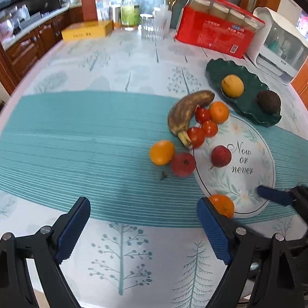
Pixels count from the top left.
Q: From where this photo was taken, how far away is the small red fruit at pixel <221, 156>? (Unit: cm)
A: 20.8 cm or so.
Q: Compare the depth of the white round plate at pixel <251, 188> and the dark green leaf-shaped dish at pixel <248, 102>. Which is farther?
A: It's the dark green leaf-shaped dish.
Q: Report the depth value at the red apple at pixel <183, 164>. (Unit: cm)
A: Estimated at 19.5 cm.
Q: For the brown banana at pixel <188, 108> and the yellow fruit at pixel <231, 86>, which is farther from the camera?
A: The yellow fruit lies farther out.
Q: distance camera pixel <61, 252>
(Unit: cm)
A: That's 5.6 cm.
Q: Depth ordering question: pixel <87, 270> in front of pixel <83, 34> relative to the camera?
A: Yes
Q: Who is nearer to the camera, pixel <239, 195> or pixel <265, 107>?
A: It's pixel <239, 195>.
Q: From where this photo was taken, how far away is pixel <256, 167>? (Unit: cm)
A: Depth: 24.0 cm.
